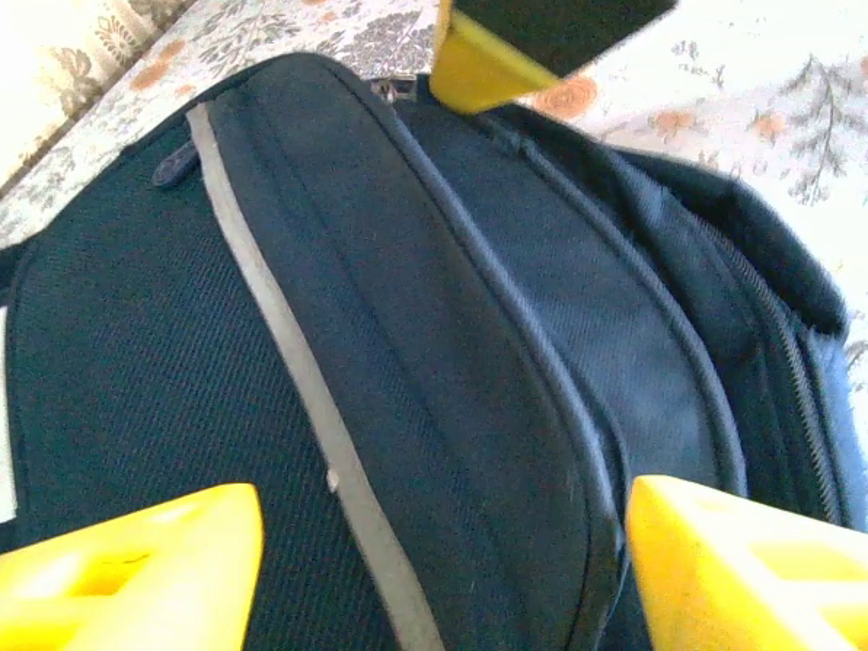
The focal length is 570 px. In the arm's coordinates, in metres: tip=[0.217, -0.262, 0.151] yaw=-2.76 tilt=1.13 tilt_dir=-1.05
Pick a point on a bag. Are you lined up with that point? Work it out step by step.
Bag: pixel (425, 322)
Going straight down, the gripper lands at: (491, 557)
Error right in the image ≈ -0.008 m
Error up in the image ≈ 0.052 m
Image right, in the arm's axes = (cos(yaw), sin(yaw)) = (cos(-2.76), sin(-2.76)) = (-0.928, -0.372)
Image up, in the arm's axes = (-sin(yaw), cos(yaw)) = (0.372, -0.928)
Move = error right × image right + error up × image up = -0.008 × (-0.928, -0.372) + 0.052 × (0.372, -0.928) = (0.027, -0.045) m
Target = tip + move = (0.217, -0.262) + (0.027, -0.045) = (0.244, -0.307) m
Distance to move = √(0.027² + (-0.045)²) = 0.052 m
Lined up (within 0.02 m)? 0.052 ≥ 0.02, so no
